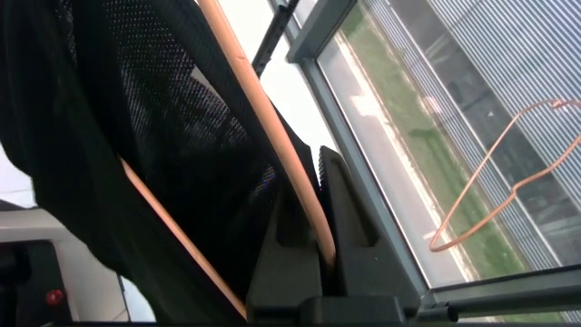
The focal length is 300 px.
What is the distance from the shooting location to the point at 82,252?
2.131ft

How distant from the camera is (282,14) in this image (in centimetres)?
72.2

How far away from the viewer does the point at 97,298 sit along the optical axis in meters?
0.654
